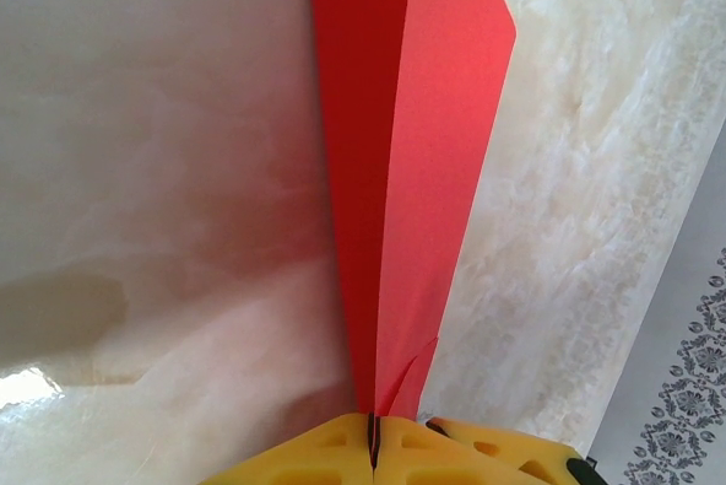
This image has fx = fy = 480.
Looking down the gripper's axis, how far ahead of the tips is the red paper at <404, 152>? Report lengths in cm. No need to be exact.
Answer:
About 6 centimeters, forward only.
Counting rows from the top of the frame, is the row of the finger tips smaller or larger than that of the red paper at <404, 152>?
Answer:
The row number is larger for the finger tips.
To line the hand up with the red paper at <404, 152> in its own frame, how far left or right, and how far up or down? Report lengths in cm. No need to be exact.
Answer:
It's 1 centimeter to the right and 4 centimeters up.
